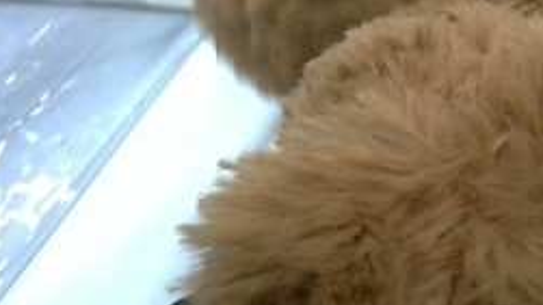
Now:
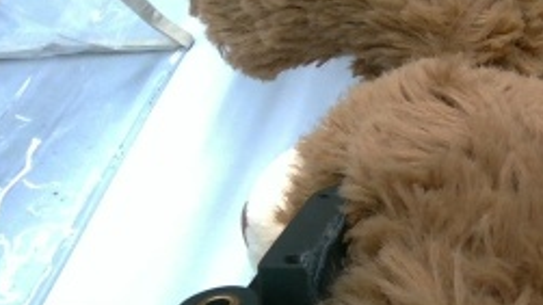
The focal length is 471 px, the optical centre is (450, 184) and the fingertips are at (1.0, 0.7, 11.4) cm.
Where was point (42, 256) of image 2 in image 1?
[33, 213]
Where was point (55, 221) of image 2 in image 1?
[56, 175]
